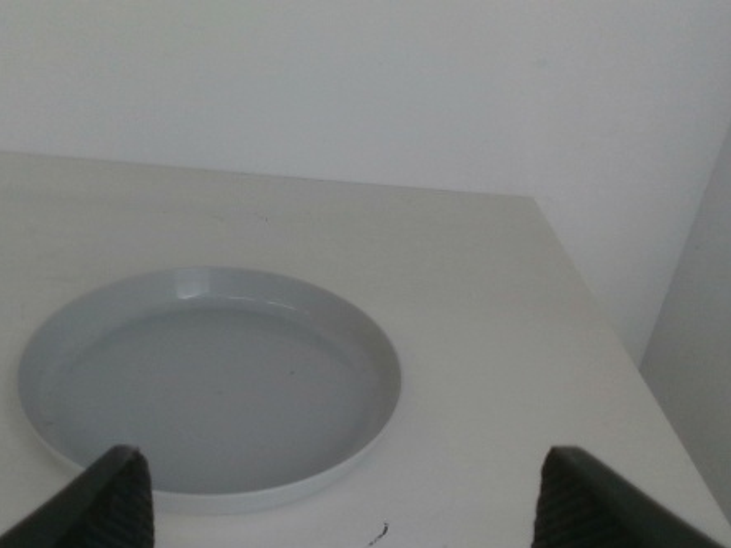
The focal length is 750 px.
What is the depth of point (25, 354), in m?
0.376
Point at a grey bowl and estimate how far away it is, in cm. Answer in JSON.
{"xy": [216, 365], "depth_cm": 40.6}
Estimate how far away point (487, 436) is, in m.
0.377
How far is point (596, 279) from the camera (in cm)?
70.5
